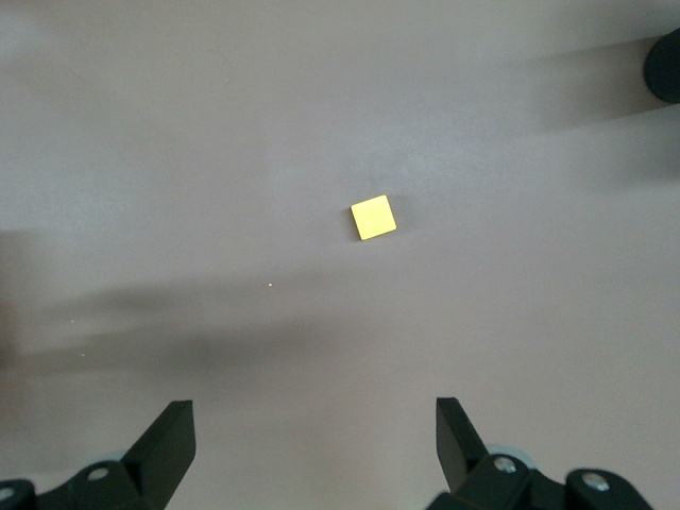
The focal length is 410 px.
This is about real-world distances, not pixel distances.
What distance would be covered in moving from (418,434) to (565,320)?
0.282m

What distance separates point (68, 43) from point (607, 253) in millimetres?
829

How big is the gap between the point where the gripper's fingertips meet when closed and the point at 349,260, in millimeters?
446

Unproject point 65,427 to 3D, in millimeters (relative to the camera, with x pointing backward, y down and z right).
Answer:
(-651, 273, -443)

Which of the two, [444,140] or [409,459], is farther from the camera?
[409,459]

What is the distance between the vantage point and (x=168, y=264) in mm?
613

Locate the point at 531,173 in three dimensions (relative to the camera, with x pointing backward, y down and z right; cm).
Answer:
(-58.3, -11.8, 26.9)

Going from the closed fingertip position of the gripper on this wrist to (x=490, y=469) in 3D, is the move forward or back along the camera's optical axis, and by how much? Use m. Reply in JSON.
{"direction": "back", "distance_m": 0.058}

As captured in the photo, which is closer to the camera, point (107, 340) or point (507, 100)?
point (507, 100)

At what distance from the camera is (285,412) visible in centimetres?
63.7

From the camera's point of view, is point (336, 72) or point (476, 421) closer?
point (336, 72)

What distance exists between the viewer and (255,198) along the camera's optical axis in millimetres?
598

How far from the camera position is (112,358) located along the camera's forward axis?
0.634 meters

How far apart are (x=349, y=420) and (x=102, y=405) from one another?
0.390m

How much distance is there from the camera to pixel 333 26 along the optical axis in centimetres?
56.6

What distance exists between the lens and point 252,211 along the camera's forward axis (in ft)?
1.971

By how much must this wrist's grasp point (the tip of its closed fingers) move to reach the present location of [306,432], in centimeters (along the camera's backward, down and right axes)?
(-47.7, 21.6, -4.6)

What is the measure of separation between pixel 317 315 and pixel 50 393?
44.4 cm

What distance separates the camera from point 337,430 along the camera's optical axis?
0.639 m

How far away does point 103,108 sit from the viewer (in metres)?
0.588

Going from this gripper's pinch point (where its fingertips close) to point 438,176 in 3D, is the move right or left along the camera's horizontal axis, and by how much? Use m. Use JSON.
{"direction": "right", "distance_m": 0.147}

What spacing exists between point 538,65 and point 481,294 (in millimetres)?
331

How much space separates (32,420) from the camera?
65.0 centimetres

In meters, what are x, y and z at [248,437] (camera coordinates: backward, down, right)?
(-0.644, 0.284, -0.149)

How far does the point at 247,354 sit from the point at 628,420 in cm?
59.3
